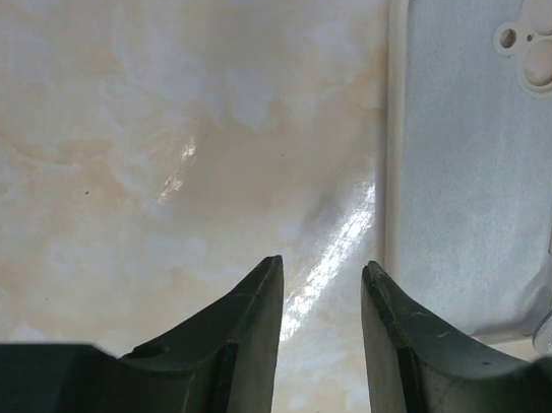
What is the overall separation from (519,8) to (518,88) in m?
0.028

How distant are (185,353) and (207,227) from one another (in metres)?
0.099

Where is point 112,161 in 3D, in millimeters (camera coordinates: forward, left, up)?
(160, 57, 16)

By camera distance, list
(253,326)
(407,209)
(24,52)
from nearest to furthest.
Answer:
(253,326) → (24,52) → (407,209)

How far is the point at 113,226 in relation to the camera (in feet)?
0.553

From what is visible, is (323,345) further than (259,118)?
Yes

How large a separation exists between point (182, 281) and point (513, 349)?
6.19 inches

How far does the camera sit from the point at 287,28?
0.148 meters

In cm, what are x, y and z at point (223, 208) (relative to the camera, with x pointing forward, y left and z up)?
(16.8, 1.9, -0.1)

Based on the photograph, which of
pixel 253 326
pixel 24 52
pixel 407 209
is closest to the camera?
pixel 253 326

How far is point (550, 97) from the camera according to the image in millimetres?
159

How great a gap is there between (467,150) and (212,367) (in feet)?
0.458

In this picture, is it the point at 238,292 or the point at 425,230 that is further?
the point at 425,230

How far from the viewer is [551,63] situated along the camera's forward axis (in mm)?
155

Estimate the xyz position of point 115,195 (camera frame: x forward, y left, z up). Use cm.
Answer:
(16.4, 5.7, 0.4)

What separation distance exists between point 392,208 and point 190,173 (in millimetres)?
79

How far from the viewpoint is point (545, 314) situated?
0.193m

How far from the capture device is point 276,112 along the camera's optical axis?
157 mm

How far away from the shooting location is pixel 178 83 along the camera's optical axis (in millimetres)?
153

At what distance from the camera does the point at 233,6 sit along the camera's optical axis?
0.145 metres

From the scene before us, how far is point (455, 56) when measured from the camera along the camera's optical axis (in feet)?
0.501

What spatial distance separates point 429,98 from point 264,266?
8.6 centimetres
